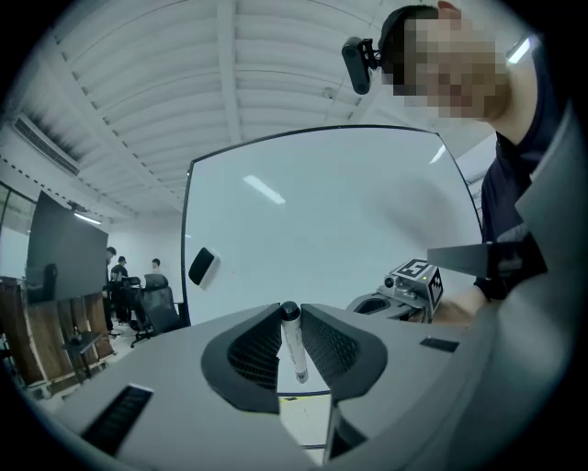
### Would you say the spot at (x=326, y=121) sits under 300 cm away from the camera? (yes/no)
yes

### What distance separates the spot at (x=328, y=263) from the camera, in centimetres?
35.0 cm

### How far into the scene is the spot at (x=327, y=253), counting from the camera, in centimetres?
35.6 cm

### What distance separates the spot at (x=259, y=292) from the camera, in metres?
0.357 m

